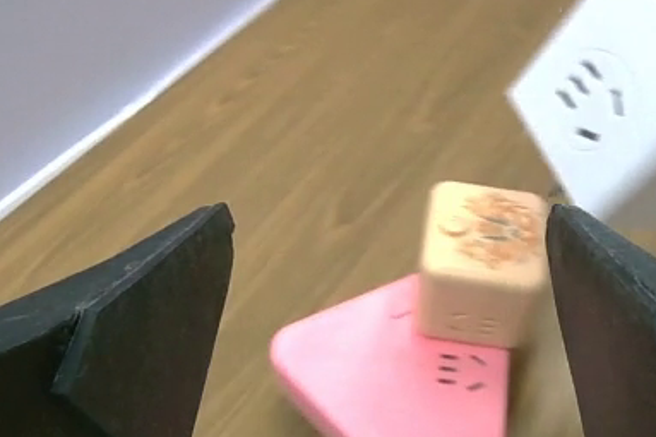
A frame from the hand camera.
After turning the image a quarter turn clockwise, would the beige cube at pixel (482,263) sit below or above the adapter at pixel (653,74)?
above

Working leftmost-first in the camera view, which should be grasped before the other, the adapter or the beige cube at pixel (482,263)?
the beige cube

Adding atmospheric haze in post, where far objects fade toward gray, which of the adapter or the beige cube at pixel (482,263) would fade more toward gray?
the beige cube

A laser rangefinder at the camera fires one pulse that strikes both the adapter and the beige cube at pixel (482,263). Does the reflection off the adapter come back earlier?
yes

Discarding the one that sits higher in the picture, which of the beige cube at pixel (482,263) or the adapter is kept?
the beige cube

